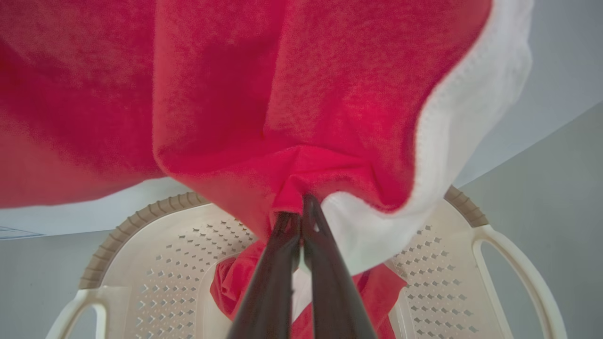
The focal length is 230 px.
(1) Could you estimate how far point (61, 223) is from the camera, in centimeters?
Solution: 22.4 centimeters
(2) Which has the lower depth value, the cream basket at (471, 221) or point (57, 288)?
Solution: the cream basket at (471, 221)
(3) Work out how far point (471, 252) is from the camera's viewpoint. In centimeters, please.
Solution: 14.8 centimeters
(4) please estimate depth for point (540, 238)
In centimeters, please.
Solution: 30.4 centimeters
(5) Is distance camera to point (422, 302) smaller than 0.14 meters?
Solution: no
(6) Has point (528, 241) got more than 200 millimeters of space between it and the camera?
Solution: yes
